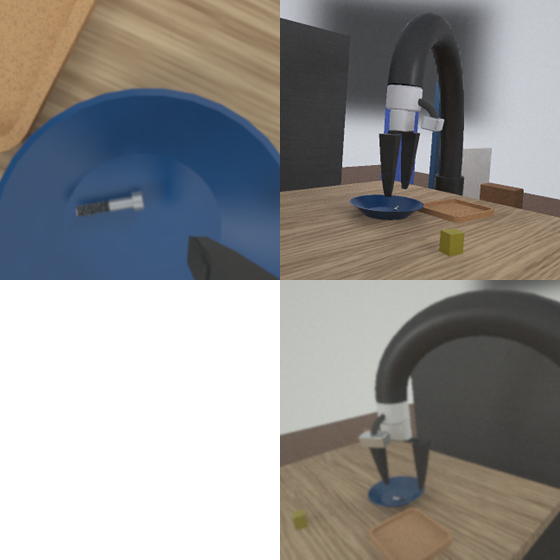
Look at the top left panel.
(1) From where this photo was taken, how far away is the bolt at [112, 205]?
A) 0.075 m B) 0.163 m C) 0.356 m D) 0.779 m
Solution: B) 0.163 m
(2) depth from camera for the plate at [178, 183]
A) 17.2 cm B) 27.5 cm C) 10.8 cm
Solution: A) 17.2 cm
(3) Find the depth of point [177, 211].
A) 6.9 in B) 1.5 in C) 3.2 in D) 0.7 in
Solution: A) 6.9 in
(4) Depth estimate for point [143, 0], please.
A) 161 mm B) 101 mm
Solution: A) 161 mm
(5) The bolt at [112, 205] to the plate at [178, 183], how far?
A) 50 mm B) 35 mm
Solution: B) 35 mm
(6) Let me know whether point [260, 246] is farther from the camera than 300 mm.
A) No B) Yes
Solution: A) No
